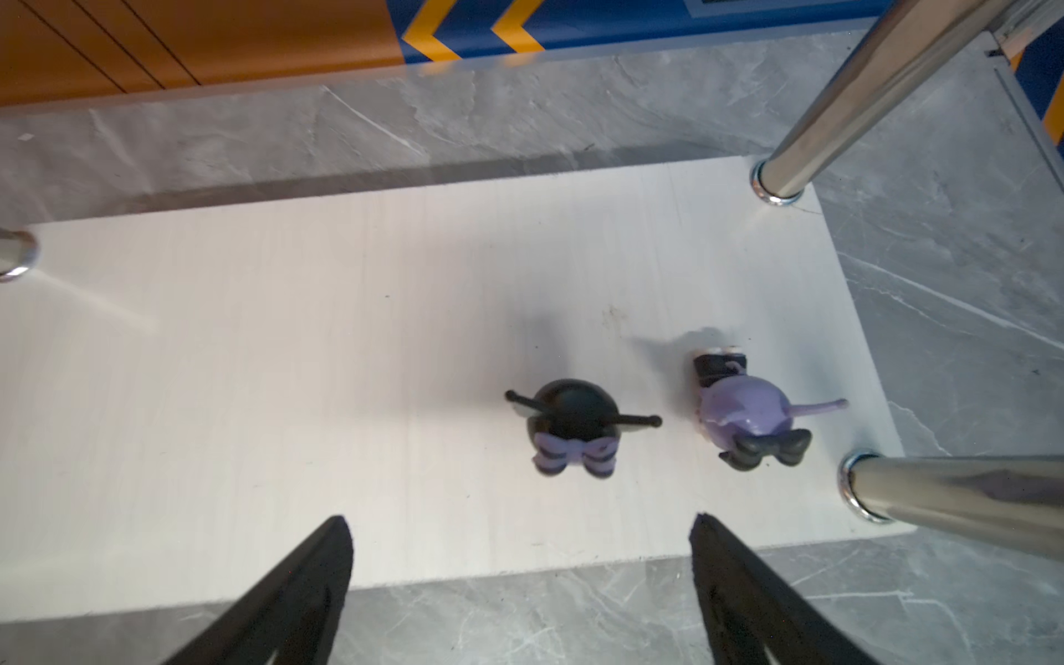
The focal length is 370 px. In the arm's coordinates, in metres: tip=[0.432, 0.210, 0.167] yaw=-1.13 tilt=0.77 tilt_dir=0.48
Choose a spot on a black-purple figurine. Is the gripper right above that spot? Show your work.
Black-purple figurine: pixel (748, 414)
Where the gripper would land: (529, 497)
Offset right in the image ≈ 0.090 m
Offset up in the image ≈ 0.034 m
Image right, in the arm's axes = (cos(yaw), sin(yaw)) = (cos(-1.13), sin(-1.13)) = (0.427, -0.904)
Image up, in the arm's axes = (-sin(yaw), cos(yaw)) = (0.904, 0.427)
Move = offset right · image right + offset up · image up = 0.090 · (0.427, -0.904) + 0.034 · (0.904, 0.427) = (0.069, -0.067) m
New position = tip + move = (0.432, 0.210) + (0.069, -0.067) = (0.501, 0.143) m
Length of the move = √(0.069² + (-0.067)²) = 0.096 m
Lined up (within 0.02 m)? 0.096 ≥ 0.02, so no
